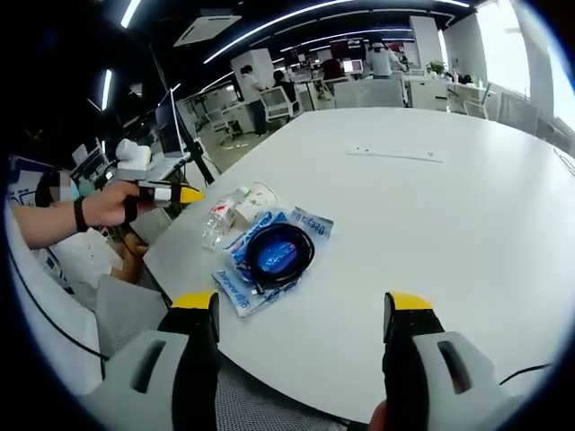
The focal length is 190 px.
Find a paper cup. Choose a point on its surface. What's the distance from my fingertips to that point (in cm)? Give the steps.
Where the fingertips would meet: pixel (312, 287), depth ~ 12.8 cm
Paper cup: pixel (260, 199), depth ~ 38.8 cm
Ahead = object depth - fingertip depth = 38.8 - 12.8 = 26.0 cm
Right of the fingertips ~ -8.6 cm
Down from the fingertips ~ -7.6 cm
Straight-line distance = sqrt(ahead**2 + right**2 + down**2) = sqrt(26.0**2 + (-8.6)**2 + (-7.6)**2) = 28.4 cm
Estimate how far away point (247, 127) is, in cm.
401.8
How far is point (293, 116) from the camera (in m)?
2.68
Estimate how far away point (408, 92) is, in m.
2.15
